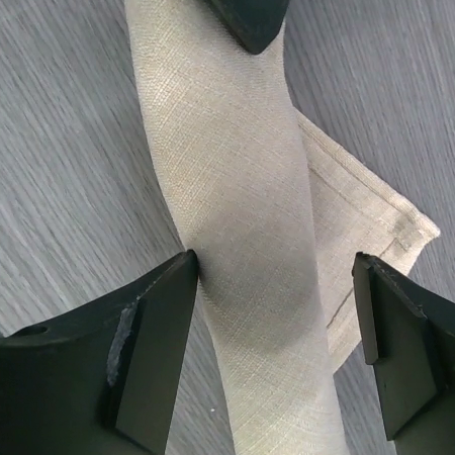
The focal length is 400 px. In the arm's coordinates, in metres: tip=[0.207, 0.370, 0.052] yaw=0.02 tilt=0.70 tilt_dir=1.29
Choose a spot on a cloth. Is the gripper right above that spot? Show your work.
Cloth: at (274, 206)
Spot straight below the gripper: (276, 264)
Error right in the image ≈ -0.002 m
Error up in the image ≈ 0.023 m
Image right, in the arm's axes = (cos(yaw), sin(yaw)) = (cos(0.02), sin(0.02)) = (1.000, 0.020)
Image up, in the arm's axes = (-sin(yaw), cos(yaw)) = (-0.020, 1.000)
Move = error right · image right + error up · image up = -0.002 · (1.000, 0.020) + 0.023 · (-0.020, 1.000) = (-0.002, 0.023) m
Target = tip + move = (0.207, 0.370) + (-0.002, 0.023) = (0.205, 0.393) m
Length of the move = √((-0.002)² + 0.023²) = 0.023 m
Lined up (within 0.02 m)? 0.023 ≥ 0.02, so no
